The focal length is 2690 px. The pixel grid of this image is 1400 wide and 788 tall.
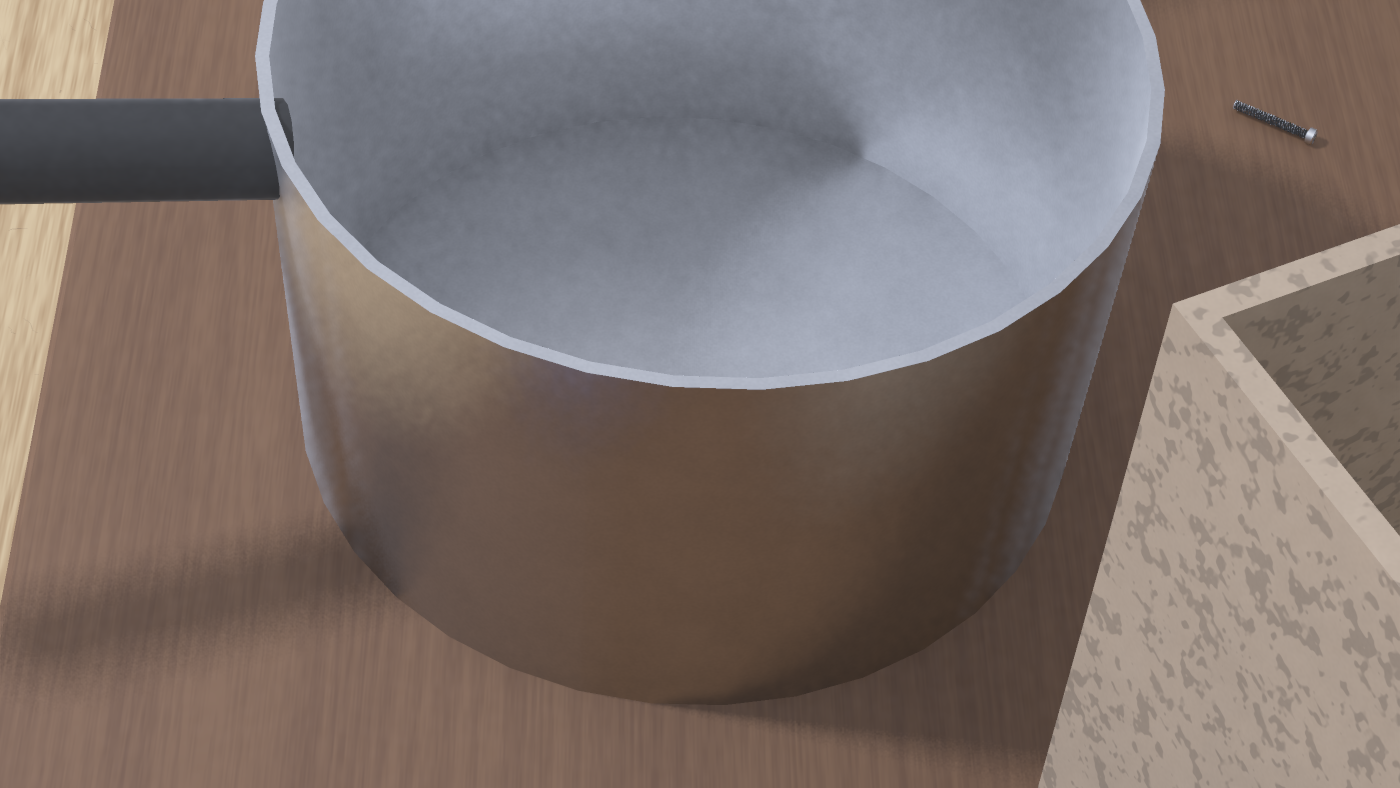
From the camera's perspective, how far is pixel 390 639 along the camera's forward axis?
62.5 cm

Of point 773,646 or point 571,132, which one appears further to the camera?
point 571,132

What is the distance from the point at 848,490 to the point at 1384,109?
27.7 centimetres

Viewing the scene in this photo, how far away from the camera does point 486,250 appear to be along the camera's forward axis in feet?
2.302

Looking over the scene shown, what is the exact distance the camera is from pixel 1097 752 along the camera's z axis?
0.479 meters

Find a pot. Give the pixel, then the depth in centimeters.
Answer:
(677, 261), 70.3 centimeters

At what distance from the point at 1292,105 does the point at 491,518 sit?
0.300 m

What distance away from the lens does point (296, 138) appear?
629 mm

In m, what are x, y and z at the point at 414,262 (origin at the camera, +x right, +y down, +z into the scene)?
(-0.074, -0.034, 0.697)

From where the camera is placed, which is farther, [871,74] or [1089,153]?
[871,74]

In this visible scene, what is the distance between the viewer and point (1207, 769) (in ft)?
1.452

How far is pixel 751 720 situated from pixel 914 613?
4.5cm

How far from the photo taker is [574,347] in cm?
68.1

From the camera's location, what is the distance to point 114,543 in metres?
0.638

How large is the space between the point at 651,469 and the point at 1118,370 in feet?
0.610

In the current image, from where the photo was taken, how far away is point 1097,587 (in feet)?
1.506

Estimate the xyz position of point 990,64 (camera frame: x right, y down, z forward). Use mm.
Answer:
(73, -83, 678)

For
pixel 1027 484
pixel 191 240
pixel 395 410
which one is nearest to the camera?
pixel 395 410
